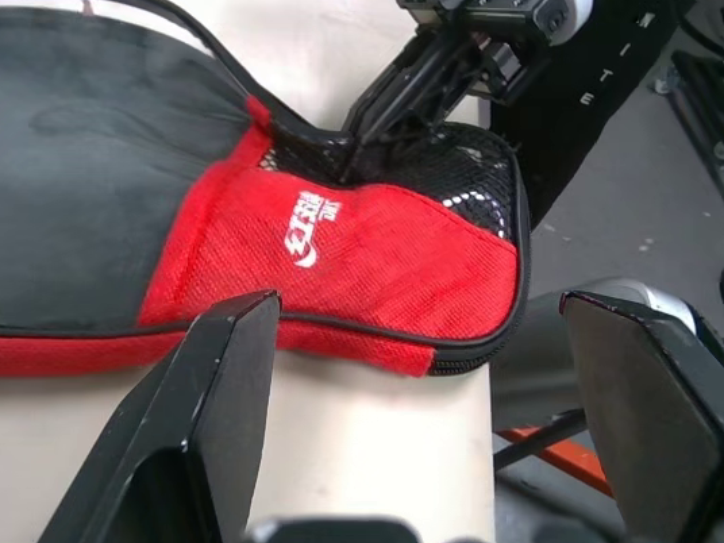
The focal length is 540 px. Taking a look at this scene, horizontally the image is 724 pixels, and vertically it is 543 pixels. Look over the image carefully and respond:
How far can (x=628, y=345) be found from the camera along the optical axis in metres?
0.080

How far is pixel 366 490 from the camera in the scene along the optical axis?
17.4cm

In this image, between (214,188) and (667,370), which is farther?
(214,188)

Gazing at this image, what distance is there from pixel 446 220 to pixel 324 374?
76 mm

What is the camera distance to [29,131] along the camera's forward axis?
7.54 inches

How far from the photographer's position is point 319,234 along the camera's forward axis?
19.2 cm

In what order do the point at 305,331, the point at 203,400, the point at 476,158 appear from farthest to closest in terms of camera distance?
the point at 476,158
the point at 305,331
the point at 203,400

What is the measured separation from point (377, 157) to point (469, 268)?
0.061 m

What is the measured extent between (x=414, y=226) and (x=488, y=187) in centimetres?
4.4

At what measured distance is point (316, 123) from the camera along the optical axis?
260mm

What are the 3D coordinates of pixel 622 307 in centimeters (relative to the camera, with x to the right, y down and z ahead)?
(4.3, 0.6, 8.6)

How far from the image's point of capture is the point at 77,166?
191mm

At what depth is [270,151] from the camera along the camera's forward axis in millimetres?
227

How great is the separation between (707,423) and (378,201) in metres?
0.160

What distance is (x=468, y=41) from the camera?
0.683ft

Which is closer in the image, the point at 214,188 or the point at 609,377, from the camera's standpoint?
the point at 609,377

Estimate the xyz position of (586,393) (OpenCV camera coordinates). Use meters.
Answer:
(0.041, 0.023, 0.096)

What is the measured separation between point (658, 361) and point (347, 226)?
13.8cm

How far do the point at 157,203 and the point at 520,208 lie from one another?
0.476ft

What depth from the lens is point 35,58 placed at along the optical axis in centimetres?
20.4

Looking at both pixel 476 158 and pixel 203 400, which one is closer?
pixel 203 400

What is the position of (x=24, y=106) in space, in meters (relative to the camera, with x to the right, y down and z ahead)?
(-0.123, -0.061, 0.195)

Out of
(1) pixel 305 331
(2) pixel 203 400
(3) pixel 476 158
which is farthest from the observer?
(3) pixel 476 158
